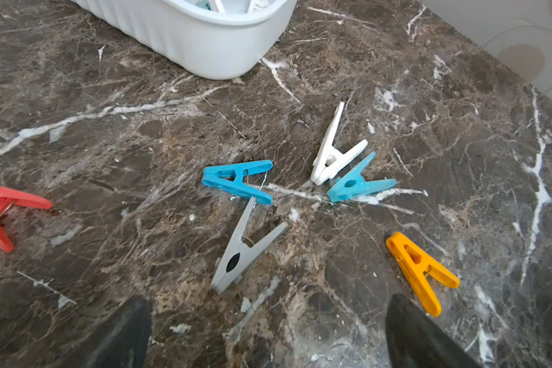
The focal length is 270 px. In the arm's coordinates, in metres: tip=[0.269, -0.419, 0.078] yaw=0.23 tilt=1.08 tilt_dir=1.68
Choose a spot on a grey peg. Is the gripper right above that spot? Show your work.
Grey peg: at (238, 251)
Going straight down, the gripper lands at: (240, 326)
Offset right in the image ≈ -0.004 m
Offset up in the image ≈ 0.034 m
Image right, in the arm's axes = (cos(yaw), sin(yaw)) = (cos(0.23), sin(0.23)) = (0.974, 0.228)
Image up, in the arm's axes = (-sin(yaw), cos(yaw)) = (-0.228, 0.974)
Move = offset right * image right + offset up * image up = -0.004 * (0.974, 0.228) + 0.034 * (-0.228, 0.974) = (-0.012, 0.032) m
Target = tip + move = (0.269, -0.419) + (-0.012, 0.032) = (0.257, -0.387) m
Distance to move = sqrt((-0.012)^2 + 0.032^2) = 0.034 m
Lined up (within 0.02 m)? 0.034 >= 0.02, so no
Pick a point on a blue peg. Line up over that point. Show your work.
Blue peg: at (238, 179)
Going straight down, the gripper lands at: (240, 326)
Offset right in the image ≈ -0.006 m
Offset up in the image ≈ 0.078 m
Image right, in the arm's axes = (cos(yaw), sin(yaw)) = (cos(0.23), sin(0.23)) = (0.974, 0.228)
Image up, in the arm's axes = (-sin(yaw), cos(yaw)) = (-0.228, 0.974)
Move = offset right * image right + offset up * image up = -0.006 * (0.974, 0.228) + 0.078 * (-0.228, 0.974) = (-0.024, 0.075) m
Target = tip + move = (0.269, -0.419) + (-0.024, 0.075) = (0.245, -0.344) m
Distance to move = sqrt((-0.024)^2 + 0.075^2) = 0.079 m
Lined up to begin with (within 0.02 m)? 0.079 >= 0.02, so no
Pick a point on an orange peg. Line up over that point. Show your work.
Orange peg: at (421, 271)
Going straight down, the gripper lands at: (240, 326)
Offset right in the image ≈ 0.116 m
Offset up in the image ≈ 0.028 m
Image right, in the arm's axes = (cos(yaw), sin(yaw)) = (cos(0.23), sin(0.23)) = (0.974, 0.228)
Image up, in the arm's axes = (-sin(yaw), cos(yaw)) = (-0.228, 0.974)
Move = offset right * image right + offset up * image up = 0.116 * (0.974, 0.228) + 0.028 * (-0.228, 0.974) = (0.107, 0.054) m
Target = tip + move = (0.269, -0.419) + (0.107, 0.054) = (0.376, -0.365) m
Distance to move = sqrt(0.107^2 + 0.054^2) = 0.120 m
Lined up to begin with (within 0.02 m)? 0.120 >= 0.02, so no
